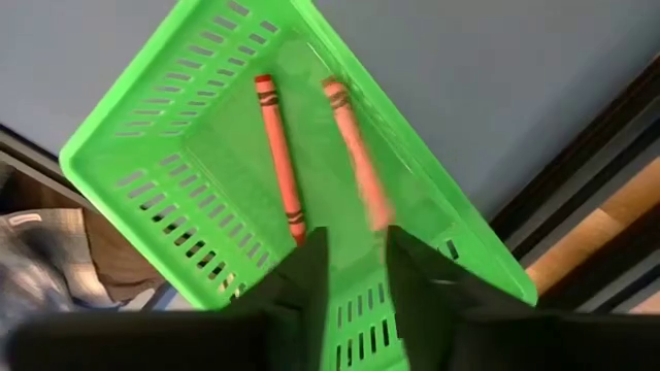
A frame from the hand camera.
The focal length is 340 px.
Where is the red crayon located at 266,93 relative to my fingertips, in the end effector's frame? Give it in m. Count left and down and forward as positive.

(0.041, -0.040, 0.069)

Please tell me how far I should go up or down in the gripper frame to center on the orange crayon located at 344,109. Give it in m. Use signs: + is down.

-0.034

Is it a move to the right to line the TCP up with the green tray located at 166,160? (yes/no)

No

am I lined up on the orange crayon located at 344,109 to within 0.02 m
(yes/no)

No

